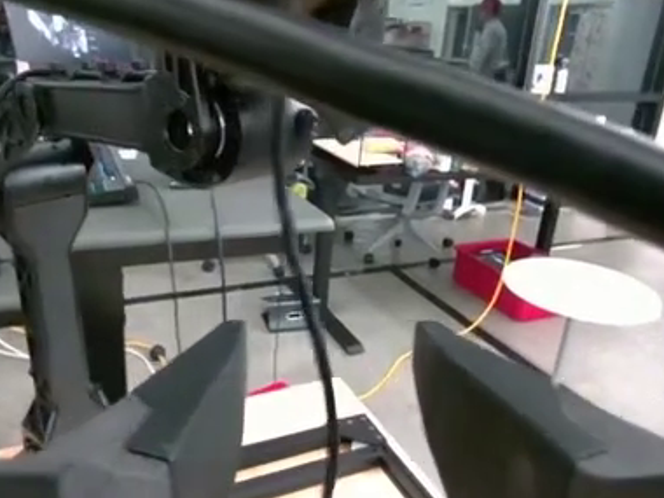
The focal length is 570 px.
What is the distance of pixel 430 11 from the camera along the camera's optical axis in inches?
151.35

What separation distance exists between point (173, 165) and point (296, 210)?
695mm

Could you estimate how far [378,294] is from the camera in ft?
9.66

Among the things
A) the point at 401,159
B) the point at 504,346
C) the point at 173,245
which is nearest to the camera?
the point at 173,245

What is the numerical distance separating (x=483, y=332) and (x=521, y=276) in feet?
3.46

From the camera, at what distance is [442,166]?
2286 millimetres

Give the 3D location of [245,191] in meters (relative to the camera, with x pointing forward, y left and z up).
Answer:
(1.032, 0.161, 0.106)

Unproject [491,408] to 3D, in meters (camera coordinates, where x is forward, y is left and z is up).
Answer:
(0.076, -0.021, -0.021)

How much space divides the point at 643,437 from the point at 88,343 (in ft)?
2.92

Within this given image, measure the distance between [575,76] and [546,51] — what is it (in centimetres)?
40.4

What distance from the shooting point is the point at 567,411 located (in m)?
0.07

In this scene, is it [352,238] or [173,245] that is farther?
[352,238]

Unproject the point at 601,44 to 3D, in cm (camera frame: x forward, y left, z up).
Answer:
(429.9, -196.1, 149.7)

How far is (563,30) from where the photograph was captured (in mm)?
4118

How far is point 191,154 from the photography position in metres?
0.26

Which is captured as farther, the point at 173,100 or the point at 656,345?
the point at 656,345

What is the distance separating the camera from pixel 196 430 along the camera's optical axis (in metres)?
0.07

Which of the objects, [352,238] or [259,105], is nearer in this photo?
[259,105]

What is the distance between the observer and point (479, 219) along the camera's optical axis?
3.86 m

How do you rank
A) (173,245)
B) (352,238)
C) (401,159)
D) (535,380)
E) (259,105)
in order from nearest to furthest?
(535,380)
(259,105)
(173,245)
(401,159)
(352,238)

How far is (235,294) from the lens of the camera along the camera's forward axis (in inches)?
108.69

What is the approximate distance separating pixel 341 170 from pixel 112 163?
129.9cm

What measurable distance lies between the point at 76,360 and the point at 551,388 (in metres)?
0.52
